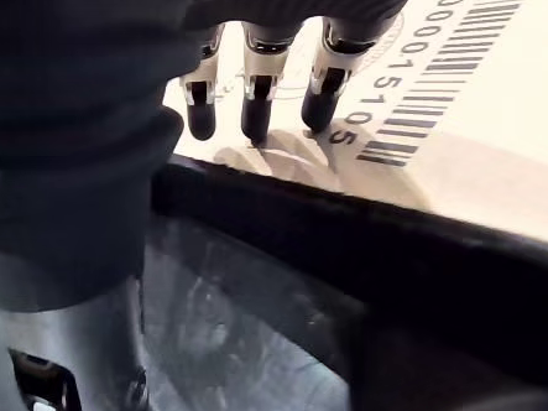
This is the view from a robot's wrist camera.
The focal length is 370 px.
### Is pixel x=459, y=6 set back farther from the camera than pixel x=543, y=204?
Yep

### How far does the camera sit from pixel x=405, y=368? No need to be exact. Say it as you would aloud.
Eleven centimetres

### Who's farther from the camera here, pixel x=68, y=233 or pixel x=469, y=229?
Pixel x=469, y=229

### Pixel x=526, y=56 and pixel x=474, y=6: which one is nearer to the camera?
Pixel x=526, y=56

